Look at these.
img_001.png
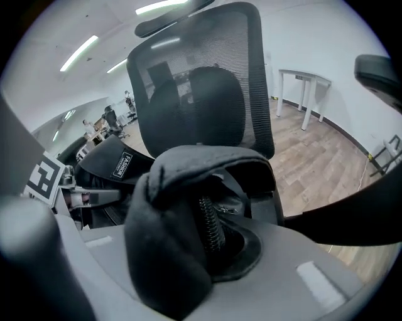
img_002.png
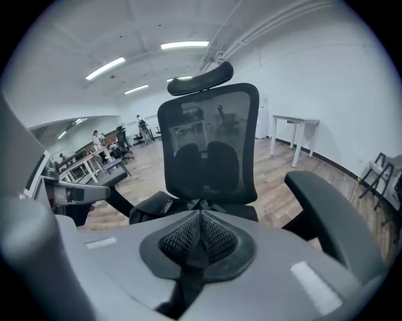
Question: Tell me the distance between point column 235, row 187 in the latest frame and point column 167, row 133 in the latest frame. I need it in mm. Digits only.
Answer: 445

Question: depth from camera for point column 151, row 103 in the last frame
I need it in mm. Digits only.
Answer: 4329

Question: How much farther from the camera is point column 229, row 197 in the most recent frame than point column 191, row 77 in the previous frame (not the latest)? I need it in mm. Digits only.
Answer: 212

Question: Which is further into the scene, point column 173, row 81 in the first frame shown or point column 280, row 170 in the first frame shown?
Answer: point column 280, row 170 in the first frame shown

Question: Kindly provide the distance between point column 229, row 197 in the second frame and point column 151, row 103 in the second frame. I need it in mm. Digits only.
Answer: 5837

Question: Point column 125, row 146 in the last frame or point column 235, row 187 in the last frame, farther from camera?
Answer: point column 125, row 146 in the last frame

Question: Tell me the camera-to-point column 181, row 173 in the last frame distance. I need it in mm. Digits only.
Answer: 476

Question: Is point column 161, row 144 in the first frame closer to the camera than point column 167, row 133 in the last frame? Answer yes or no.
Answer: Yes

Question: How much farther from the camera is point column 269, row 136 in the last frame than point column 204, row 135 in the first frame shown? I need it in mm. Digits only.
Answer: 2131

